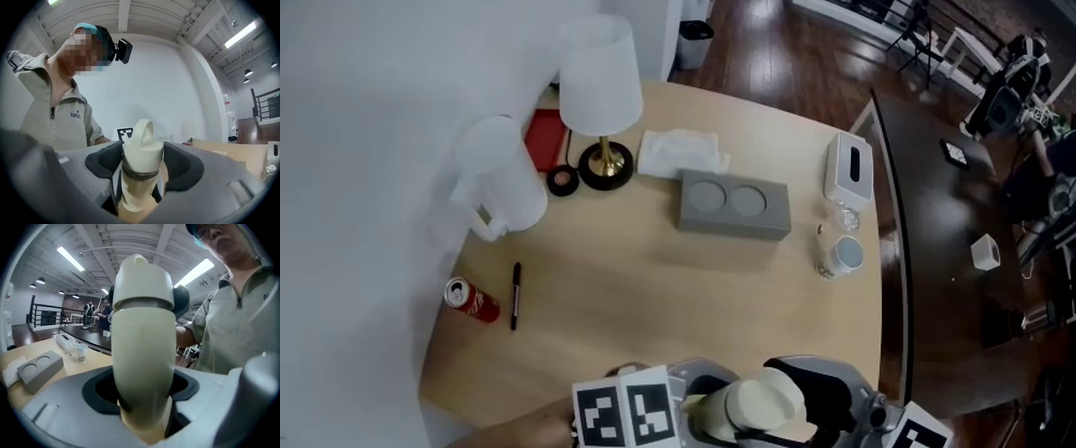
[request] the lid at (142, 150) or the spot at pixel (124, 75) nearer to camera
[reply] the lid at (142, 150)
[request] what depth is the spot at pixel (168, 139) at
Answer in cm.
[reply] approx. 50.0 cm
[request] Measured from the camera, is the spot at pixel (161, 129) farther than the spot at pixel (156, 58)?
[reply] no
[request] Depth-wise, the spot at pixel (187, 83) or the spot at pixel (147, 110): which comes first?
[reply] the spot at pixel (147, 110)
